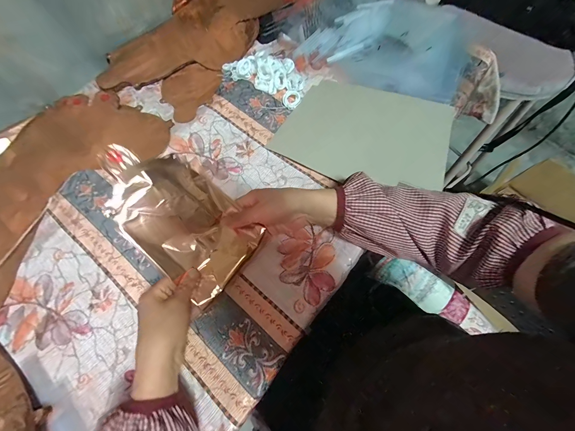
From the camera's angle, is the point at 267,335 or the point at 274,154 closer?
the point at 267,335

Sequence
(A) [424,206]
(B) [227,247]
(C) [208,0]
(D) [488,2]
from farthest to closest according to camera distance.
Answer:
1. (D) [488,2]
2. (C) [208,0]
3. (B) [227,247]
4. (A) [424,206]

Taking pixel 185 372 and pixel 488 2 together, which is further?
pixel 488 2

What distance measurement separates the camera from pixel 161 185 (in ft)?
1.07

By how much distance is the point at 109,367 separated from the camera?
32.2 cm

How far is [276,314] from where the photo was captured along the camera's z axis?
335mm

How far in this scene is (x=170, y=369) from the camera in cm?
26.2

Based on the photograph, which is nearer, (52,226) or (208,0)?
(52,226)

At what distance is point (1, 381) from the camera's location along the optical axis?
312 mm

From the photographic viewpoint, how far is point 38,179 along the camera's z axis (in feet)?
1.55

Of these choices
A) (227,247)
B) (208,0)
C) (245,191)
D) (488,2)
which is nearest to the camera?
(227,247)

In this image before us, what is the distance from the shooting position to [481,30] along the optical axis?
0.51m

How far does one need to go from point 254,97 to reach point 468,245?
418 mm

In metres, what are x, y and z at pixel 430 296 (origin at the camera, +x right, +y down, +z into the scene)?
(0.317, 0.180, 0.566)

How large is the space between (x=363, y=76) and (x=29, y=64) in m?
0.57

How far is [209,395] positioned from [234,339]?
0.07 m

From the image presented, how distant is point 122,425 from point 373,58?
24.41 inches

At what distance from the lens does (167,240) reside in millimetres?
327

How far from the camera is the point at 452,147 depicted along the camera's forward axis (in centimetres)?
101.5

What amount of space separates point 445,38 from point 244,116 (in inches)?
16.31

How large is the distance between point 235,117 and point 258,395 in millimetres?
430

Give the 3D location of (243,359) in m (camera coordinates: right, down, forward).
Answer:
(-0.054, 0.179, 0.316)

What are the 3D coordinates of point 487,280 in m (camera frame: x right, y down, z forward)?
(0.228, 0.074, 0.291)
